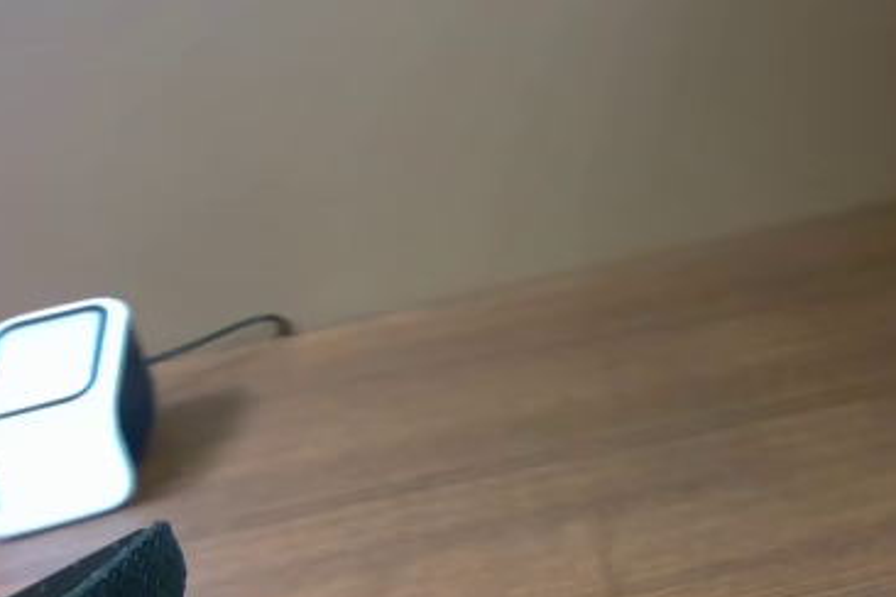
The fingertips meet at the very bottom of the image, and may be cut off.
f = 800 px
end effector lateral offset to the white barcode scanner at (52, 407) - 0.284 metres to the left
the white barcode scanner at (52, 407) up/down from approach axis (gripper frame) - 0.173 metres down
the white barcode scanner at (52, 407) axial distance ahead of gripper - 0.291 metres
